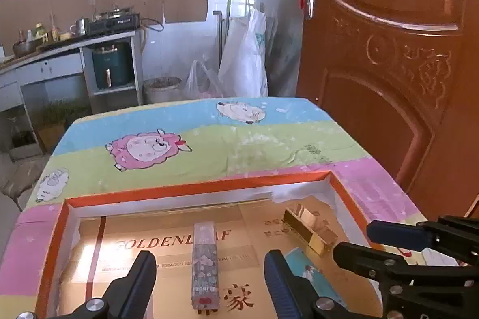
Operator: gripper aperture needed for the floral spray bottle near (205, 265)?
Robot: approximately 2.0 centimetres
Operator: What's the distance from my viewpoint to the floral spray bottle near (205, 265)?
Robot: approximately 18.4 centimetres
